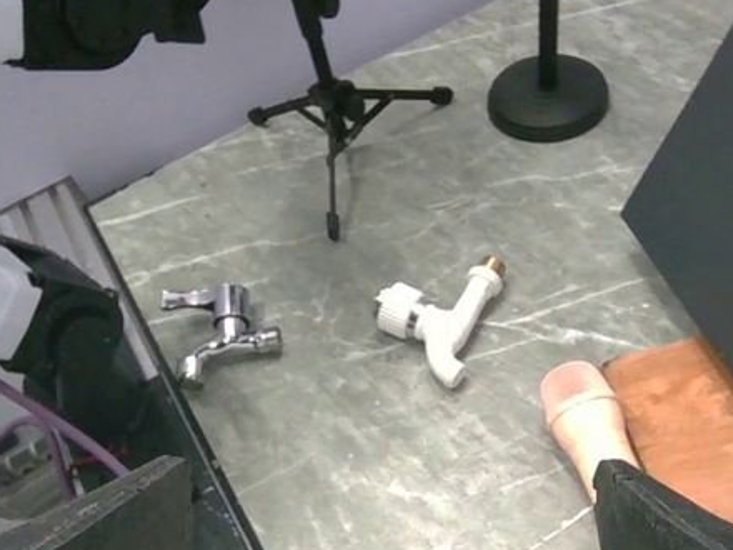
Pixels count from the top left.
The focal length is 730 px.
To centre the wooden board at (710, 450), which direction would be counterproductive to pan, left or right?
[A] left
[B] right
A
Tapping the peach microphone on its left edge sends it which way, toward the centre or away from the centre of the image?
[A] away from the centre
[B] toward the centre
A
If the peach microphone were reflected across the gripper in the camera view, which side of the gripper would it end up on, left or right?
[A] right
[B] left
B
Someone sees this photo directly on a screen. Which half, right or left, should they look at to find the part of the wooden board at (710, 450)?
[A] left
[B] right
B
